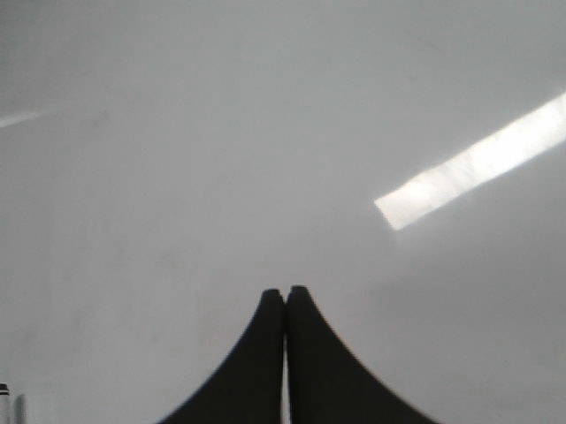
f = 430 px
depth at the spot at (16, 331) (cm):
39
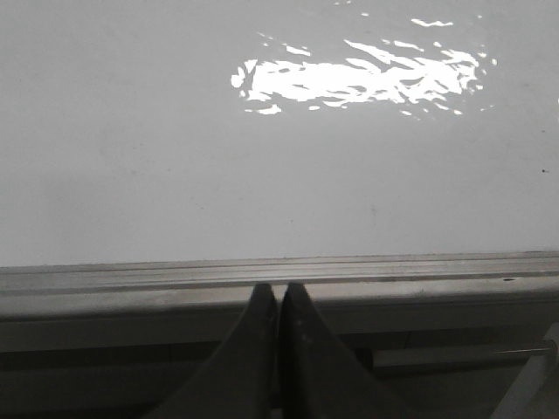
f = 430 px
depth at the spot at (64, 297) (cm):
16
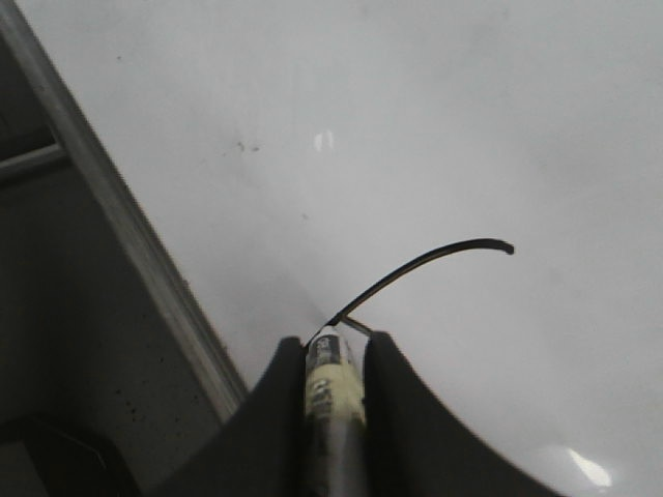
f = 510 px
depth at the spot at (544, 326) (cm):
18
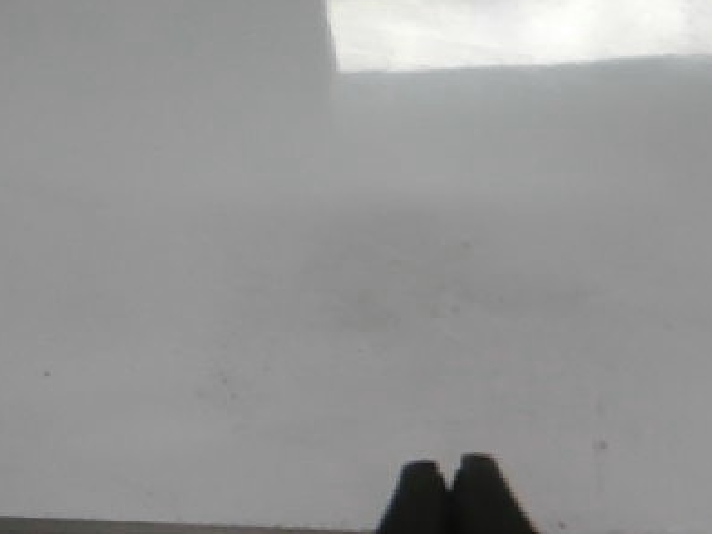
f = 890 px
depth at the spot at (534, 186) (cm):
25
